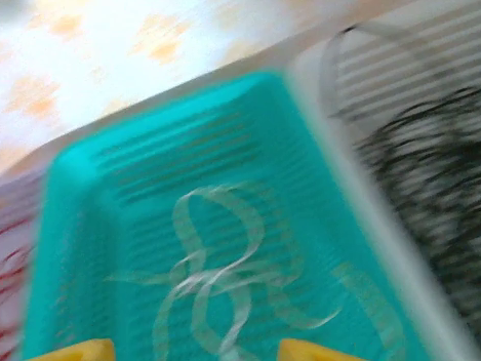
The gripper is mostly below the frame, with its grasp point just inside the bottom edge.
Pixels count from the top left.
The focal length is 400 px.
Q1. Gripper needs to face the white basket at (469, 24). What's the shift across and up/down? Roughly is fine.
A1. 10 in to the right, then 3 in up

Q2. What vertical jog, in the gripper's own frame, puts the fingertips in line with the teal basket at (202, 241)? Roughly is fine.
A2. 6 in down

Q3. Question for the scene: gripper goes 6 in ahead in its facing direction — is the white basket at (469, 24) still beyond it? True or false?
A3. True

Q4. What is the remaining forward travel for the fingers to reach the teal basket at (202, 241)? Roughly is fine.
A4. 12 in

